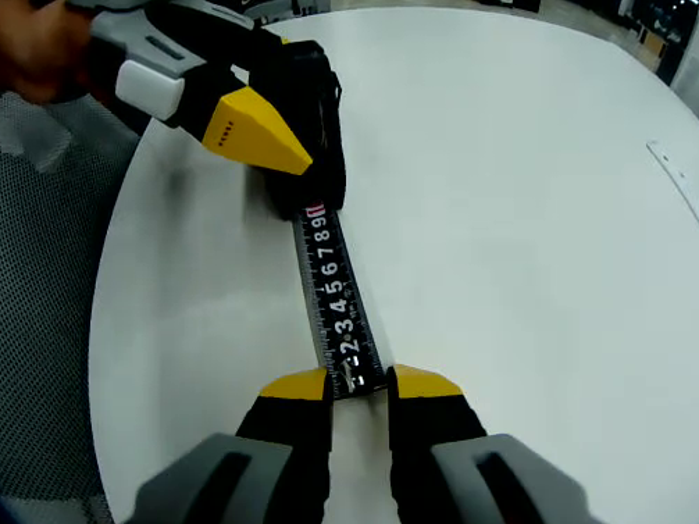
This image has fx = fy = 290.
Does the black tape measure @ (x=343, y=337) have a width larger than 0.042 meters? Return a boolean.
false
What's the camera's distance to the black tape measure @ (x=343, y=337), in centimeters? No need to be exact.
~12 centimeters
